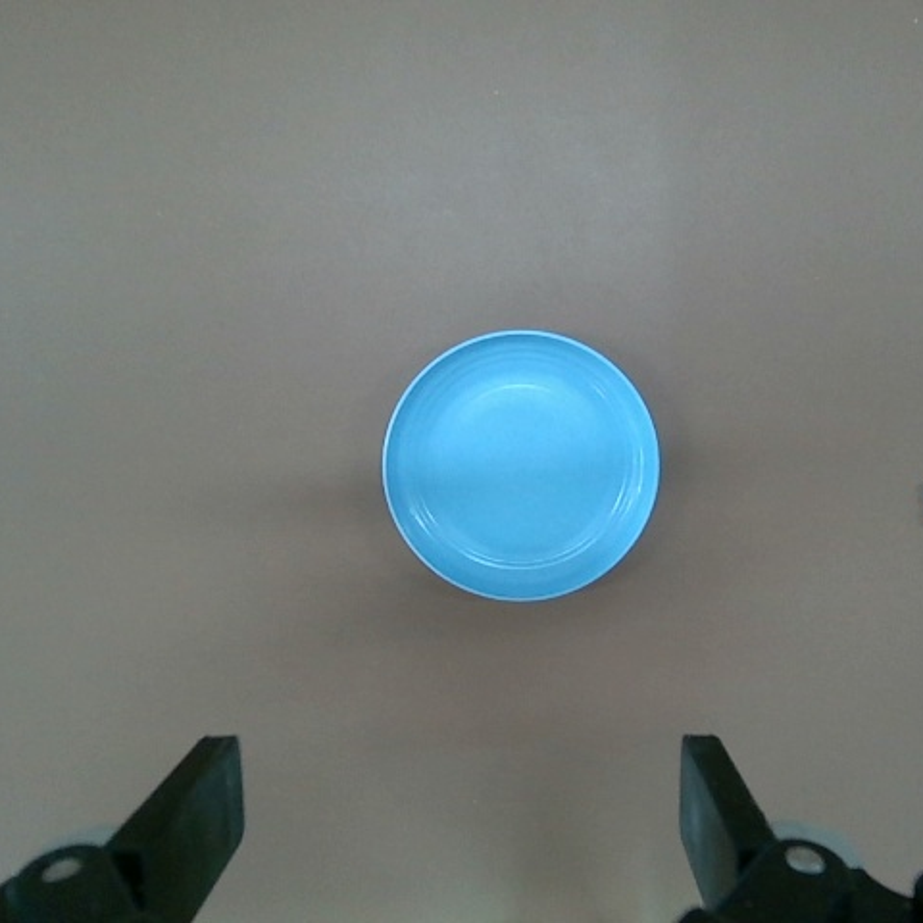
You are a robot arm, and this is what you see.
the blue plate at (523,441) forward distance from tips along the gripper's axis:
0.39 m
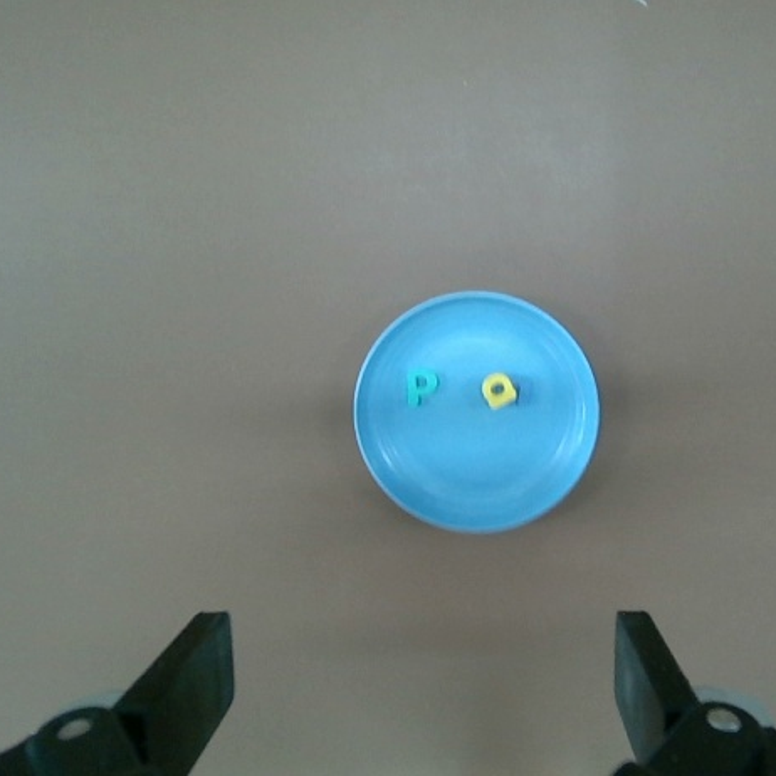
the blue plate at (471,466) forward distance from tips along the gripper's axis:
0.38 m
